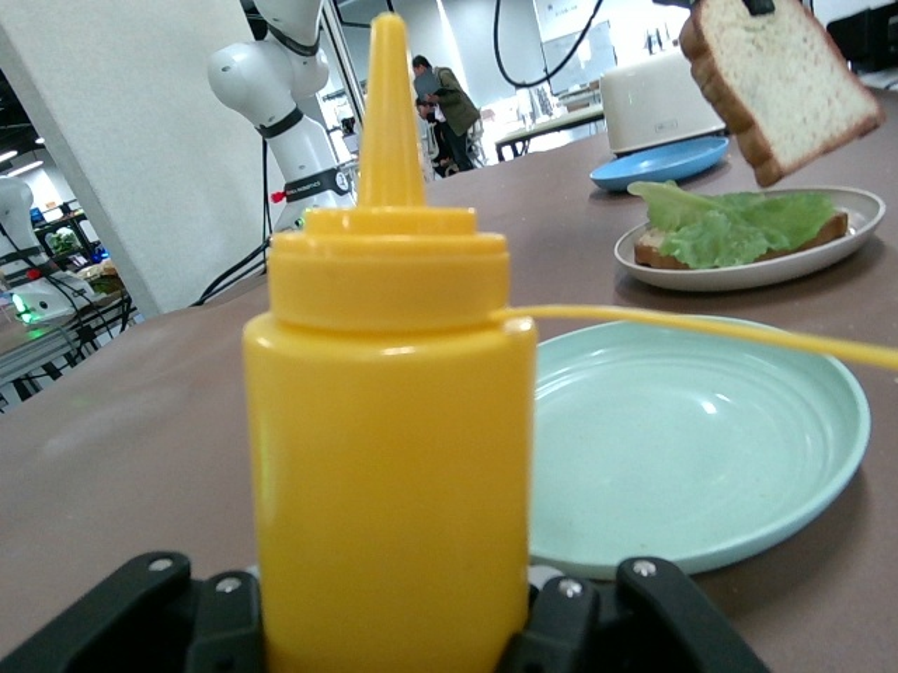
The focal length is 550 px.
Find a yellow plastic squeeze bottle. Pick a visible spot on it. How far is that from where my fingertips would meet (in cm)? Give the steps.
Where the fingertips would meet: pixel (416, 536), depth ≈ 16.4 cm
Yellow plastic squeeze bottle: pixel (386, 449), depth ≈ 7.7 cm
Ahead = object depth - fingertip depth = 7.7 - 16.4 = -8.7 cm
Right of the fingertips ≈ 0.1 cm
Down from the fingertips ≈ -4.4 cm
Straight-line distance = √(ahead² + right² + down²) = √((-8.7)² + 0.1² + (-4.4)²) = 9.7 cm
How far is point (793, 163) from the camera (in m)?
0.398
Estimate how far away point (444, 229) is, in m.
0.083
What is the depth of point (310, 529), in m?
0.082
